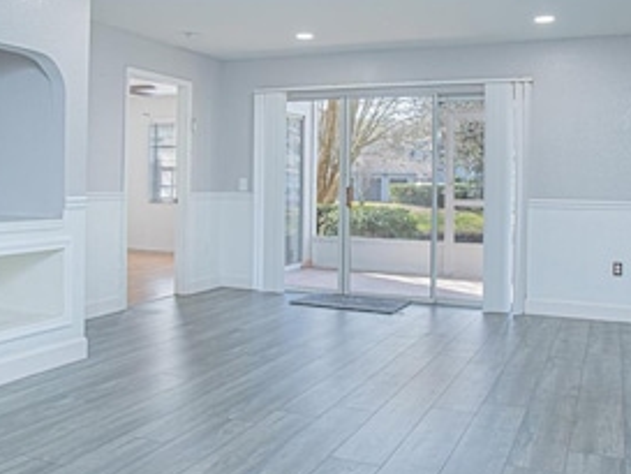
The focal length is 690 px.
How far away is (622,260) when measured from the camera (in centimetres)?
583

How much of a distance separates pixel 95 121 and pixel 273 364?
261 cm

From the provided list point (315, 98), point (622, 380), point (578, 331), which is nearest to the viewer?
point (622, 380)

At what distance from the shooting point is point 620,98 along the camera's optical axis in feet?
18.9

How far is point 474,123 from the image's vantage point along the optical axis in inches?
254

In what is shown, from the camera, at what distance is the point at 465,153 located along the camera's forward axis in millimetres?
6549

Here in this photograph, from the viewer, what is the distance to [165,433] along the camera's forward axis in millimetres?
3185

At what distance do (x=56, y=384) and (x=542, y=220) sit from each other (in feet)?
13.7

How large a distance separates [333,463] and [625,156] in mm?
4168

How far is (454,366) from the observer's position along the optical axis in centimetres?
437

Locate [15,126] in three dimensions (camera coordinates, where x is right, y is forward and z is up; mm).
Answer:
(-1891, 4335, 709)

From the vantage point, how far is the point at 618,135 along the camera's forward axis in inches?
228

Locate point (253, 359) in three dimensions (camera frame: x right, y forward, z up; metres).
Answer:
(-0.39, 4.49, -0.77)

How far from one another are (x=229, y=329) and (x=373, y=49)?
3.01 meters

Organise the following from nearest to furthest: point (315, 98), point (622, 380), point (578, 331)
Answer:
point (622, 380) → point (578, 331) → point (315, 98)

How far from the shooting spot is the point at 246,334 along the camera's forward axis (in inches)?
206

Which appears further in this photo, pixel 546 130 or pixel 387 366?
pixel 546 130

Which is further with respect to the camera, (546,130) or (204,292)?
(204,292)

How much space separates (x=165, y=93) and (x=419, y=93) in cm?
487

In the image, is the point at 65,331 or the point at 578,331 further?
the point at 578,331

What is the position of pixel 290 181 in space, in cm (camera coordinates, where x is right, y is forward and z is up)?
(-26, 726, 60)

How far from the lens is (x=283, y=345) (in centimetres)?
488

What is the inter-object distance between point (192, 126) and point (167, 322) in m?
2.21
